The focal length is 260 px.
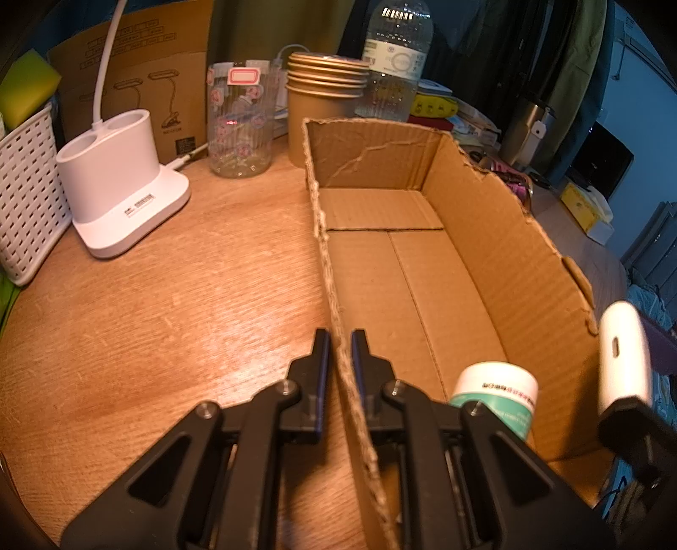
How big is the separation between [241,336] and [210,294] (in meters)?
0.033

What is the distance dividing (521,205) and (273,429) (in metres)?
0.173

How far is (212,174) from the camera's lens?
0.695 feet

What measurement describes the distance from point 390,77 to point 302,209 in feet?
0.501

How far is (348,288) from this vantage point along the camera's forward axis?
156 mm

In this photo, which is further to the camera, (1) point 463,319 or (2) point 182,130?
(2) point 182,130

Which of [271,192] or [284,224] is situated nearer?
[284,224]

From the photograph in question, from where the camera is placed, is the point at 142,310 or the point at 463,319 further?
the point at 463,319

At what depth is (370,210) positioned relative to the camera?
0.667ft

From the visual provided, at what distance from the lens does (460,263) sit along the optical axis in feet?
0.603

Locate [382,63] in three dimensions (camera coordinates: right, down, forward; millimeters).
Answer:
(43, -191, 176)

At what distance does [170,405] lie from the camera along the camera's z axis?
0.094m

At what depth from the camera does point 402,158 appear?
0.672 ft

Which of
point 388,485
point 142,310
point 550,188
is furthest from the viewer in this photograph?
point 550,188

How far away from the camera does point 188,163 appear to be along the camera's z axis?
0.221m

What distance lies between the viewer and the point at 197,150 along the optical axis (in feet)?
0.708

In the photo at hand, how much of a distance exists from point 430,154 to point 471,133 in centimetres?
36.7

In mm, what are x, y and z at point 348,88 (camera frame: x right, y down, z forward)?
(11, -153, 174)

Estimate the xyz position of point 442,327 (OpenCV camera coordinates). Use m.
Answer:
(0.066, 0.033, 0.147)

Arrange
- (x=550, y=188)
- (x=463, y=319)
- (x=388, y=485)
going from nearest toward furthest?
1. (x=388, y=485)
2. (x=463, y=319)
3. (x=550, y=188)

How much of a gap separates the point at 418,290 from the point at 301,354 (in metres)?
0.084

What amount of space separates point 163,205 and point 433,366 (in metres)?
0.213

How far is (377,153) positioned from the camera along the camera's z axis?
198 millimetres
